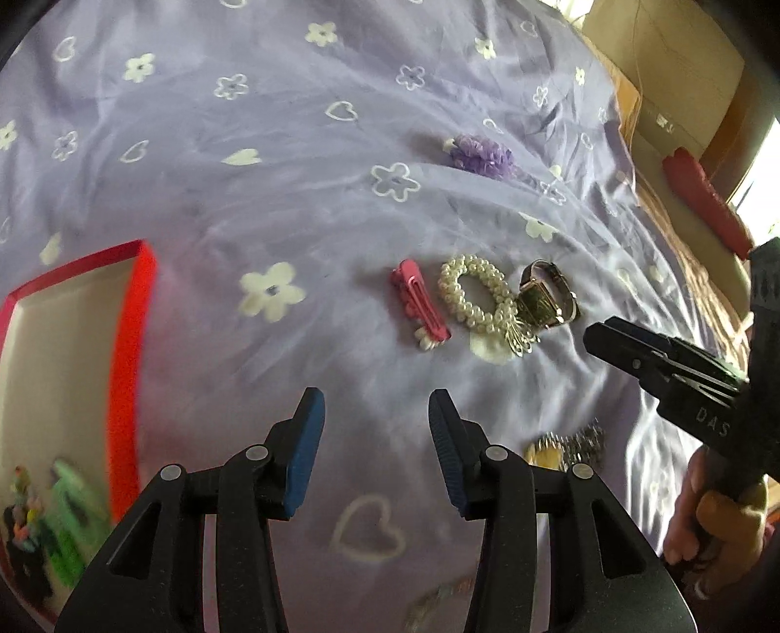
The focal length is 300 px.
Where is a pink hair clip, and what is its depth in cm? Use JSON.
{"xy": [407, 278], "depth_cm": 19.0}
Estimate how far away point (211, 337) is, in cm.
16.2
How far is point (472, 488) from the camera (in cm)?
6.8
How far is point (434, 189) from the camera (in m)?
0.248
